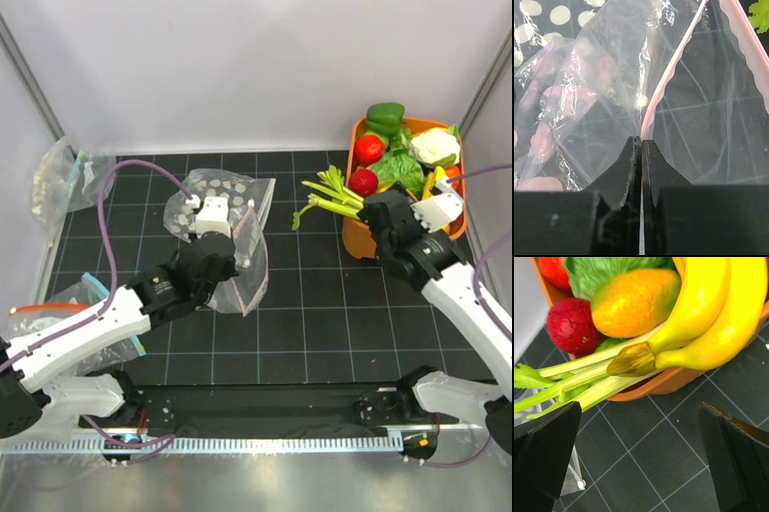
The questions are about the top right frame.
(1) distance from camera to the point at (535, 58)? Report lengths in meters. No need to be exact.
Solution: 0.35 m
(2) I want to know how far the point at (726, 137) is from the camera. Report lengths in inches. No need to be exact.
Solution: 14 in
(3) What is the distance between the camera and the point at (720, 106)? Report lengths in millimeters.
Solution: 349 mm
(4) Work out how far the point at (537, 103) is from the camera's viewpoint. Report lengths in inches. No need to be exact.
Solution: 13 in
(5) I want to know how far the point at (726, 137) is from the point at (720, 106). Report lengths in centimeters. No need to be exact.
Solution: 4 cm
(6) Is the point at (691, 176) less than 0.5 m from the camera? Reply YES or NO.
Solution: YES
